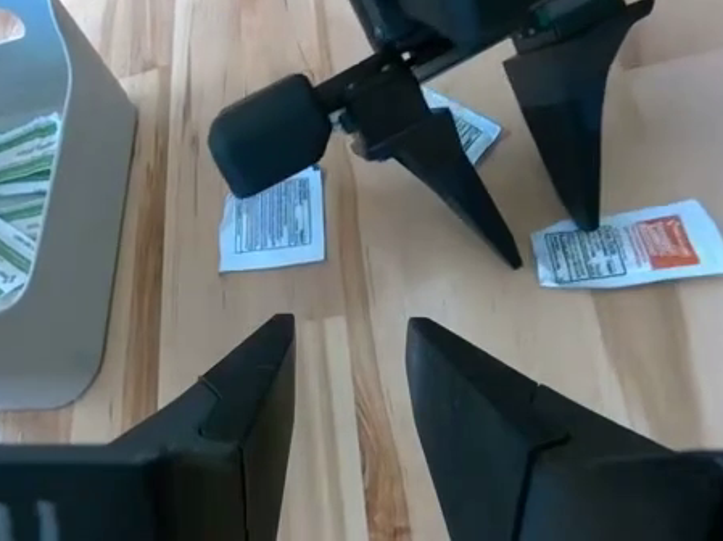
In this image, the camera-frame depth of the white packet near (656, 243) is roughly 19.5 centimetres.
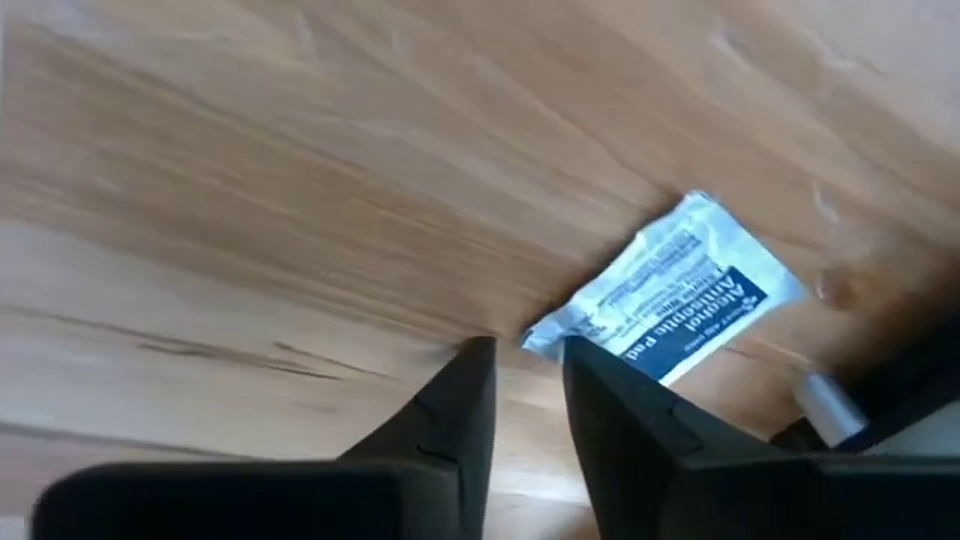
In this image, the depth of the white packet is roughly 10.4 centimetres.
